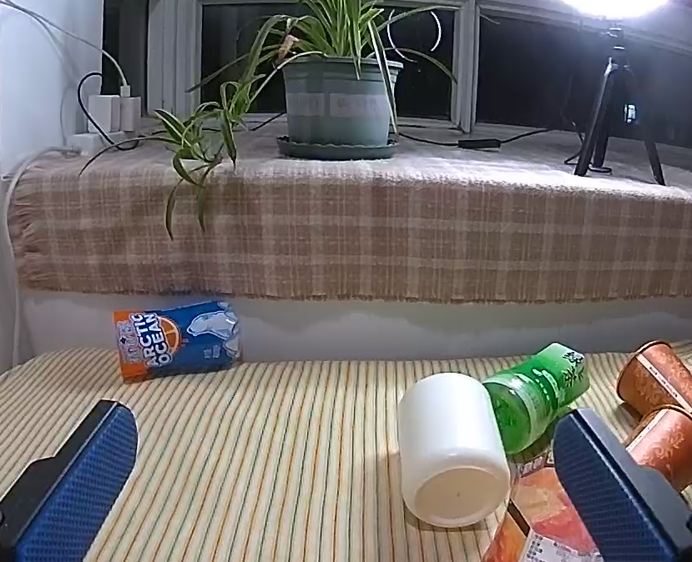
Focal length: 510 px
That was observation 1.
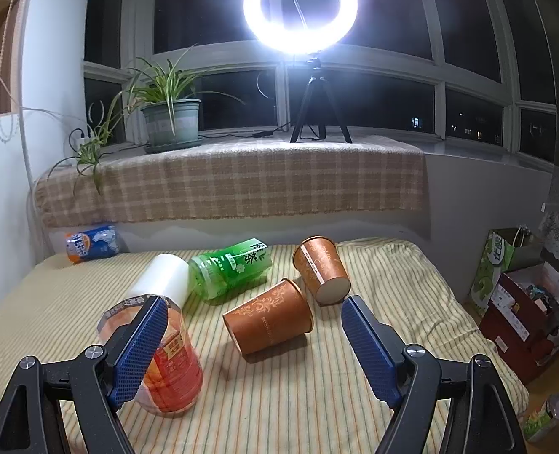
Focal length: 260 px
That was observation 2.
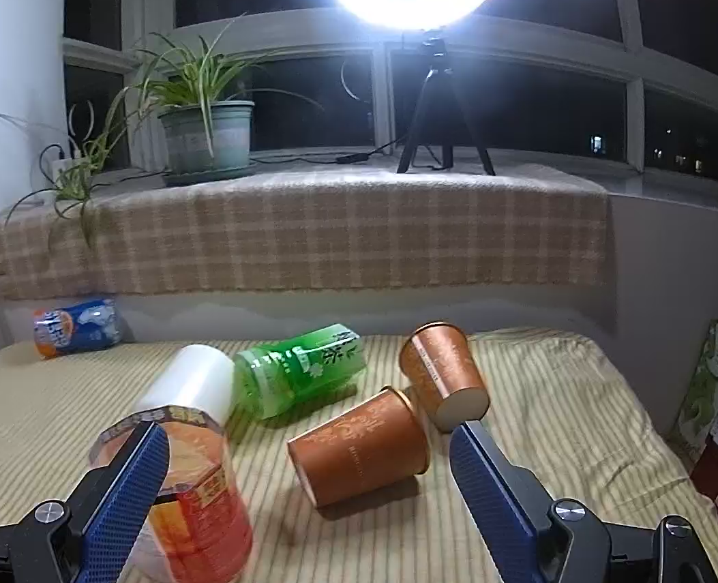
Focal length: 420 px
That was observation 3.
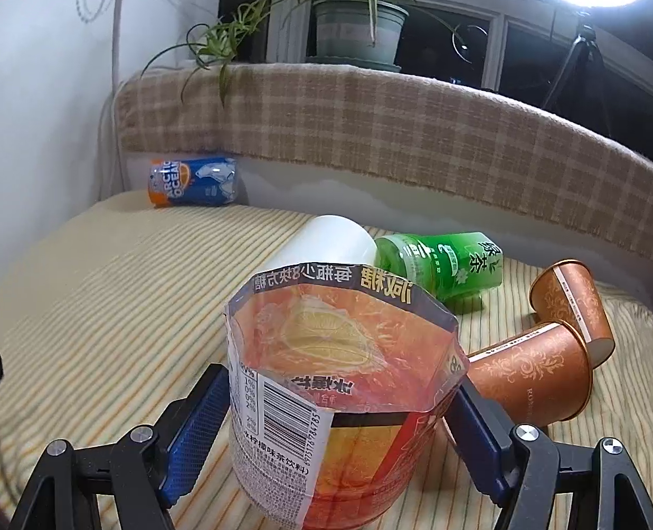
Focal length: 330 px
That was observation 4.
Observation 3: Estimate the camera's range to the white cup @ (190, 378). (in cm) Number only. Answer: 30.8
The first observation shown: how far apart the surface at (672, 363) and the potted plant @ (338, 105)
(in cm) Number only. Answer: 43.9
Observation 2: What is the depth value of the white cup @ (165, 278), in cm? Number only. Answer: 29.7
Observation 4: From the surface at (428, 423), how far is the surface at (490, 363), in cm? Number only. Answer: 9.3
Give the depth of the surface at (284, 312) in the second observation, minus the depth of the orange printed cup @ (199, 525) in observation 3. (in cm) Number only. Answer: 8.1
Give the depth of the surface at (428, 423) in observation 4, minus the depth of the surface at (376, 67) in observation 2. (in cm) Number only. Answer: -98.1
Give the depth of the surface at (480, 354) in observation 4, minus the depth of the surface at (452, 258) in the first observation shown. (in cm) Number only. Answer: -35.7
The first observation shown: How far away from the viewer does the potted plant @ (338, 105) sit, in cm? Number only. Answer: 55.5
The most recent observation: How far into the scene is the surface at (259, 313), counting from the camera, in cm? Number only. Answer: 9.4
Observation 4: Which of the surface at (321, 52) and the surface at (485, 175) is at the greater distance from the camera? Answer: surface at (321, 52)
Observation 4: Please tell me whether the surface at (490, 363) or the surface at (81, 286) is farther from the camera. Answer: surface at (81, 286)
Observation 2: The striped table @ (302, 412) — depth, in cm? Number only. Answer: 19.7
